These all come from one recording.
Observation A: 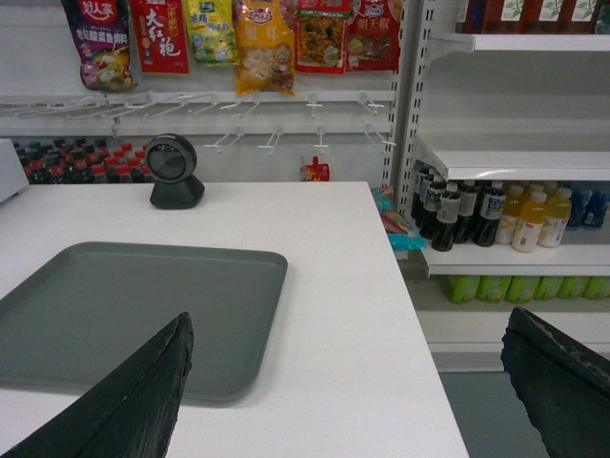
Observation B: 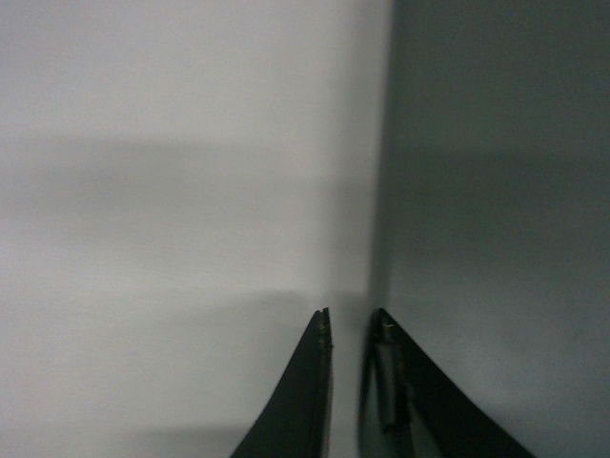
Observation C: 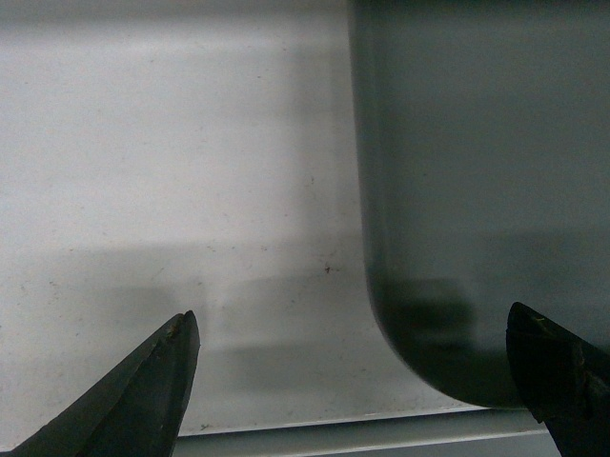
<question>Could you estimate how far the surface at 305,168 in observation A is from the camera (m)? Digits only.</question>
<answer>1.24</answer>
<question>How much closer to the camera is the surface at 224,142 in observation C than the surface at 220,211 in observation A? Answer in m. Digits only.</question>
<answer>0.58</answer>
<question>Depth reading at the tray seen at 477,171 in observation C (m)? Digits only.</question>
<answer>0.12</answer>
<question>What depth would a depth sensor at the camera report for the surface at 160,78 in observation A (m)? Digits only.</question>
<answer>1.12</answer>
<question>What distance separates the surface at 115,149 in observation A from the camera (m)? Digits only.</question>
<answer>1.23</answer>
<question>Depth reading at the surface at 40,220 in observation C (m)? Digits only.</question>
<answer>0.12</answer>
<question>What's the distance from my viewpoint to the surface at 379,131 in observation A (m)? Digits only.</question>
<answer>1.22</answer>
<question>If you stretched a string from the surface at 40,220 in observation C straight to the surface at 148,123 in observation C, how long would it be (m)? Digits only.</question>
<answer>0.04</answer>
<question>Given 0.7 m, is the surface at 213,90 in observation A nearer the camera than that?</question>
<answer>no</answer>
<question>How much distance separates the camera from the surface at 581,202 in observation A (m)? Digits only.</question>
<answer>1.20</answer>
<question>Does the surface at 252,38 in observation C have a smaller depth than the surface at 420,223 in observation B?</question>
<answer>no</answer>
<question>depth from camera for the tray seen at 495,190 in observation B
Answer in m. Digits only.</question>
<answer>0.11</answer>
